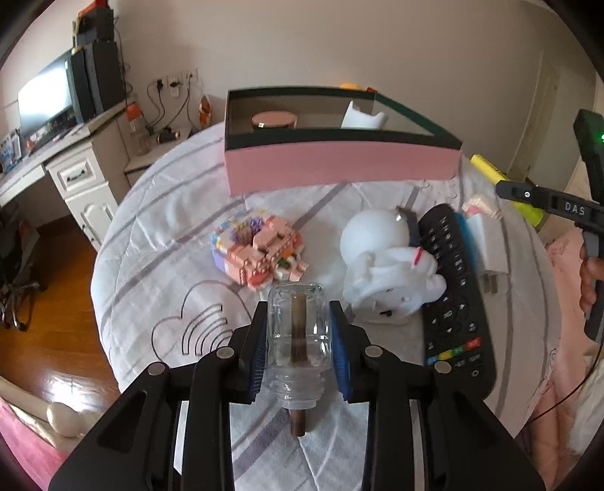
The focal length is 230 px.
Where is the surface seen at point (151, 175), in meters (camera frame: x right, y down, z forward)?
(-0.173, -0.087, 0.229)

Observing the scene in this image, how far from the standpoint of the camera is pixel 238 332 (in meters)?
0.095

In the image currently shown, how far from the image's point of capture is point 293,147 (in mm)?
184

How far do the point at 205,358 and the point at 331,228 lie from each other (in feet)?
0.436

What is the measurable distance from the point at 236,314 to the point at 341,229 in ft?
0.330

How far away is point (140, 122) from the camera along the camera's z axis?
76.5 centimetres

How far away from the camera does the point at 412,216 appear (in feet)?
0.575

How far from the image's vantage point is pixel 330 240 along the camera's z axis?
0.555ft

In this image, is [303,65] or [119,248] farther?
[303,65]

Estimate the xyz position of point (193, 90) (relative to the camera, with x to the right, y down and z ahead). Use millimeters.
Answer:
(-543, -834, 932)

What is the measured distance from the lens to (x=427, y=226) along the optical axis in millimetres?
162

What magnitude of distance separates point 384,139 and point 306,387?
215mm

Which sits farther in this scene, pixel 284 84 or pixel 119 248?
pixel 284 84

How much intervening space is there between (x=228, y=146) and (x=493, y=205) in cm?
27.1

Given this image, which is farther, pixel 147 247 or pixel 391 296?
pixel 147 247

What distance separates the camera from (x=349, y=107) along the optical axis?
0.250m

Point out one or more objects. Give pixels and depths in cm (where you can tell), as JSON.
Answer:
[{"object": "clear glass bottle", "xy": [299, 332]}, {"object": "white figurine", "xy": [389, 264], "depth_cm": 10.5}, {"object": "pink brick model", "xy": [260, 252], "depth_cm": 13.4}, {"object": "black remote", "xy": [455, 298], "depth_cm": 10.7}]

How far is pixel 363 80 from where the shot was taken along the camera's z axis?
1.109 metres
